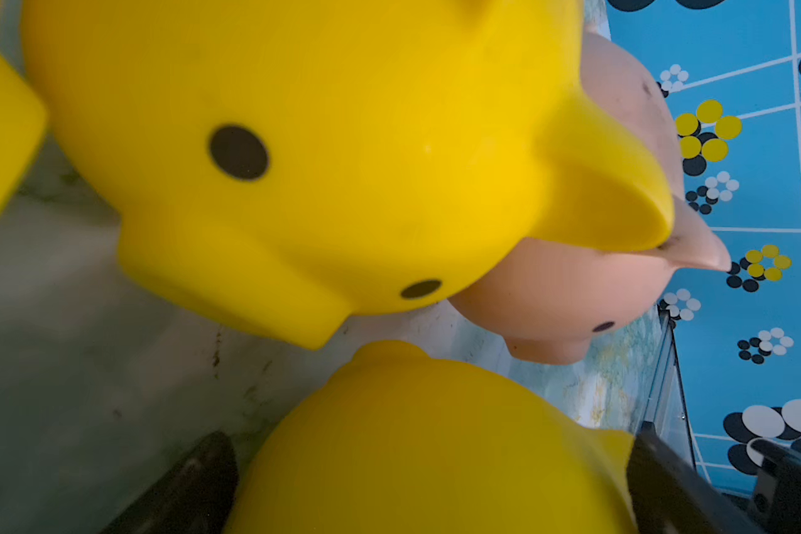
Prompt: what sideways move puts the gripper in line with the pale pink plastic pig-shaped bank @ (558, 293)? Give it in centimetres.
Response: Right: 4.2 cm.

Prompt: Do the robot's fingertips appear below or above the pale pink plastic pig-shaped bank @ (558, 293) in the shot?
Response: Below.

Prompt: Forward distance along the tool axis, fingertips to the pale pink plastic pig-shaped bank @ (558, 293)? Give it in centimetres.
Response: About 4.3 cm.

